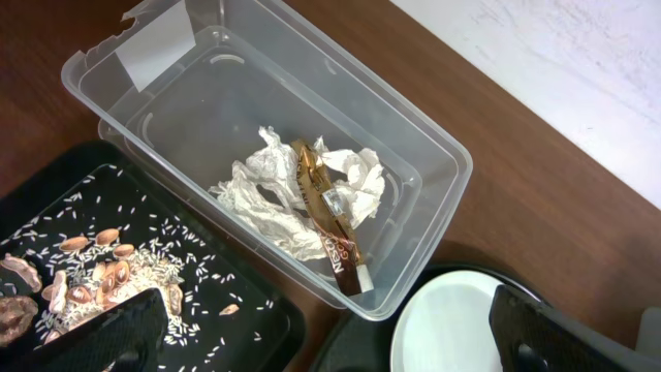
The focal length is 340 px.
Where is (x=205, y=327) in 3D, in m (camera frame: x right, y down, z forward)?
(-0.119, 0.132, 0.315)

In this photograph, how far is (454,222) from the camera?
0.420 metres

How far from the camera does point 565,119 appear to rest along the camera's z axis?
487 millimetres

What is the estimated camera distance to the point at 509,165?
46.5 cm

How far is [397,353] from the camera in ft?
1.145

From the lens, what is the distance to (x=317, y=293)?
0.348 m

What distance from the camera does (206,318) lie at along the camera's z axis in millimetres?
317

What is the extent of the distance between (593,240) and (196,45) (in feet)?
1.899

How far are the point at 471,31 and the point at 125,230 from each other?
49.5 centimetres

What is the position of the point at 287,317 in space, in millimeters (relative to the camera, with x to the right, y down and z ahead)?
(-44, 131, 336)

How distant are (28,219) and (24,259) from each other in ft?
0.119

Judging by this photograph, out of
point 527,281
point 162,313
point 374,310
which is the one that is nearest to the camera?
point 162,313

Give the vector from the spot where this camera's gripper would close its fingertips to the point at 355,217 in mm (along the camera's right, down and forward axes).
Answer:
(26, -2, 255)

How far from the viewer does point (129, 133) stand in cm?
25.4

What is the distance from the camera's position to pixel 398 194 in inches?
15.84

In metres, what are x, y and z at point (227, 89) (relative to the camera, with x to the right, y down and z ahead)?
(-0.120, -0.113, 0.386)

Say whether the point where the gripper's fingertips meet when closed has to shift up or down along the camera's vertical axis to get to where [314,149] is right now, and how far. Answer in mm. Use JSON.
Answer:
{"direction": "up", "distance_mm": 74}

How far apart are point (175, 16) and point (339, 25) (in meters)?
0.227

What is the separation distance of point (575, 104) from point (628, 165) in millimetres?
130

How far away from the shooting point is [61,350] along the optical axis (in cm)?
6.1

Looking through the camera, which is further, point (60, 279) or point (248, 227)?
point (60, 279)

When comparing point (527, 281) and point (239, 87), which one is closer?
point (239, 87)

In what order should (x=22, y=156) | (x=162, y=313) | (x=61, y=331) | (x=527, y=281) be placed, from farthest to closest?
(x=527, y=281) > (x=22, y=156) > (x=61, y=331) > (x=162, y=313)

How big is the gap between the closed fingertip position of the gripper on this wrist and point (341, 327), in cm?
27.2

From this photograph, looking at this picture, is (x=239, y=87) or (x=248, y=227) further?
(x=239, y=87)

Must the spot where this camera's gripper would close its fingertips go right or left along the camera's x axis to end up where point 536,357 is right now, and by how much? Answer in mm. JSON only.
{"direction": "right", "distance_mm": 49}

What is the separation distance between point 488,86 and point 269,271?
1.339ft
